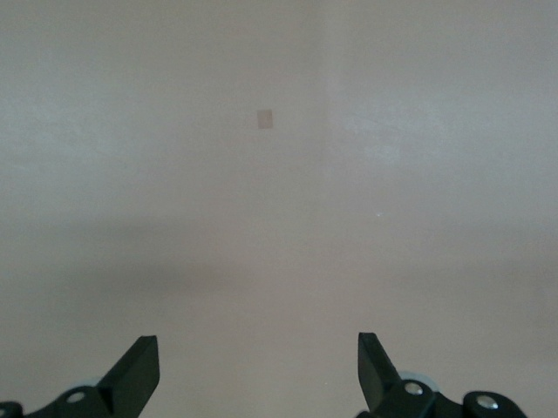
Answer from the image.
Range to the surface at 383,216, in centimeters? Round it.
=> around 57 centimeters
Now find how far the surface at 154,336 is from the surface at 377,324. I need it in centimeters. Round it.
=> around 52 centimeters
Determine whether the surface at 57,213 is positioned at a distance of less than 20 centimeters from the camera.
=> no
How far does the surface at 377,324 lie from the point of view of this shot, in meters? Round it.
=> around 0.59 meters
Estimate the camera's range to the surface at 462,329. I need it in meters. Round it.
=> around 0.60 meters
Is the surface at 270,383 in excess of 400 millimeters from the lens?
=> yes
